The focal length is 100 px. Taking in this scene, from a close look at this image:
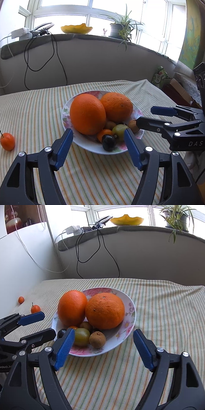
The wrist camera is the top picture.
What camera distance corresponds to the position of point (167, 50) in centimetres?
148.2

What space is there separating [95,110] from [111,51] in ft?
1.600

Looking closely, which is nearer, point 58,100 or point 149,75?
point 58,100

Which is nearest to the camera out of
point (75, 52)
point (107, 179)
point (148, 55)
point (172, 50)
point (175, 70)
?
point (107, 179)

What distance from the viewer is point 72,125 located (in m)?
0.172

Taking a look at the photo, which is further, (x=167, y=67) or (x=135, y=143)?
(x=167, y=67)

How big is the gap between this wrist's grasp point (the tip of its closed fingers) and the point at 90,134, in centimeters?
3.6

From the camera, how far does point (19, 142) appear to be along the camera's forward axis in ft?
0.435

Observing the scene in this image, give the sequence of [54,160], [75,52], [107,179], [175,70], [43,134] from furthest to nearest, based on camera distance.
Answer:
[175,70] → [75,52] → [43,134] → [107,179] → [54,160]

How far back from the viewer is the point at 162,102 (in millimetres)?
334

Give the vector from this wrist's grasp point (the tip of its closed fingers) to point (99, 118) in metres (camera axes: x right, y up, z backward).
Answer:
(0.000, 0.013, -0.026)

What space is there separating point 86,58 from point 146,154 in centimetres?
52.4

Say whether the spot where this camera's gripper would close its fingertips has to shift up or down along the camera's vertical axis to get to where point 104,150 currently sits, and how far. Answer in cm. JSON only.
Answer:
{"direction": "down", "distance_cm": 3.6}

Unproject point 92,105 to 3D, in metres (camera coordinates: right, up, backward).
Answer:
(-0.016, -0.005, -0.156)

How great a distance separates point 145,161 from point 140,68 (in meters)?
0.736

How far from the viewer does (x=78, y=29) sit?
0.392 metres

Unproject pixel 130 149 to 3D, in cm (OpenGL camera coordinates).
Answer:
(2.9, -4.7, -8.7)

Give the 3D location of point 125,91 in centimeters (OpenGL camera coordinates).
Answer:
(8.5, 4.0, -34.7)

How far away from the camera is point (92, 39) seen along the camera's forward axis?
0.434 meters

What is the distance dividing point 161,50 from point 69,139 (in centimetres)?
222.8

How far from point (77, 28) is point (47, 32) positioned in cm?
16.4

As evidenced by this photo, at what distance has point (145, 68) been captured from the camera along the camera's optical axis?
0.703 meters

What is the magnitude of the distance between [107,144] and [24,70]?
20.55 inches

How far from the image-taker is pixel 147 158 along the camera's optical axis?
0.211ft

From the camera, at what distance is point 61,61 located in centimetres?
43.9

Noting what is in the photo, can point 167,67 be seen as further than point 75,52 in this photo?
Yes

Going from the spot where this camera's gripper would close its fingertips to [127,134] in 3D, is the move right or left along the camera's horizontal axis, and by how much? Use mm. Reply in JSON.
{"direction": "right", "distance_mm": 34}
